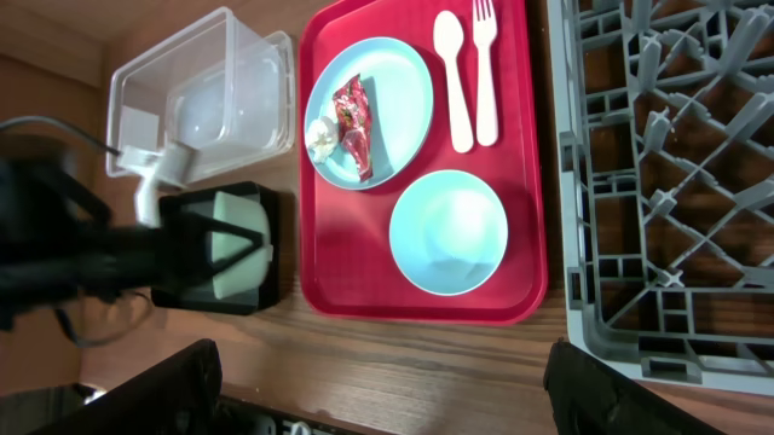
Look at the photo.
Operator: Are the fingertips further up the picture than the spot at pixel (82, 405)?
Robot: yes
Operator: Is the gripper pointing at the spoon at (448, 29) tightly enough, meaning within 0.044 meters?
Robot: no
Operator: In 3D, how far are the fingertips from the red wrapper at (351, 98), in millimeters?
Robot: 435 millimeters
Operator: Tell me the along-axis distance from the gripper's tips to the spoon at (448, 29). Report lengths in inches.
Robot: 15.9 inches
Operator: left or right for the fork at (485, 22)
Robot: right
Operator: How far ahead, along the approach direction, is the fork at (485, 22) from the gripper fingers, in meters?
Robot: 0.385 meters
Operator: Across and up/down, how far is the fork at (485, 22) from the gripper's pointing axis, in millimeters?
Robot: right by 104 millimeters and up by 87 millimeters
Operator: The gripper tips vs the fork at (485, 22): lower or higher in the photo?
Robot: lower
